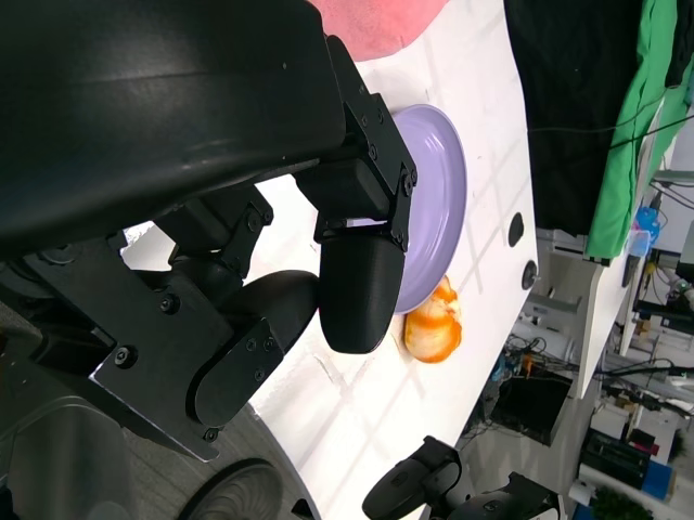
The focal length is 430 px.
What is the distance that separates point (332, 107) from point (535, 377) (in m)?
3.385

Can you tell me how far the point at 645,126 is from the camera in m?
0.911

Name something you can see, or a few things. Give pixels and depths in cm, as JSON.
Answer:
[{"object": "plate", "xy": [434, 195], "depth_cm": 46.7}, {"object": "doll", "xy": [434, 329], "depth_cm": 47.6}]

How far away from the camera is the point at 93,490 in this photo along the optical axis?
1.145 feet

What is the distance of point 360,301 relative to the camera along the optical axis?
12.6cm

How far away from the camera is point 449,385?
2.118 feet

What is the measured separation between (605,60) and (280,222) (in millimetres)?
766

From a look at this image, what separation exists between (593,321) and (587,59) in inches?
30.98

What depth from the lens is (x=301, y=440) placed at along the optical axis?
0.394 metres

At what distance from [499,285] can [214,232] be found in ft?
2.185

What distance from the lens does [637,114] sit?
822 mm

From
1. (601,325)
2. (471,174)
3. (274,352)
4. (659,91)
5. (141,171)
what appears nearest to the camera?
(141,171)

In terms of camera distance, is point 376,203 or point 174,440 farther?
point 376,203

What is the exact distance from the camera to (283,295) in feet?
0.389

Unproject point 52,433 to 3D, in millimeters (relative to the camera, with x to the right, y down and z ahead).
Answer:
(-266, 154, 377)

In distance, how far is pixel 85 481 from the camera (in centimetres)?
35.1

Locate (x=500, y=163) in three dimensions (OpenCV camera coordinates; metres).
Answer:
(0.209, -0.138, 0.609)

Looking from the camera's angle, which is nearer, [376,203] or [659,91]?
[376,203]
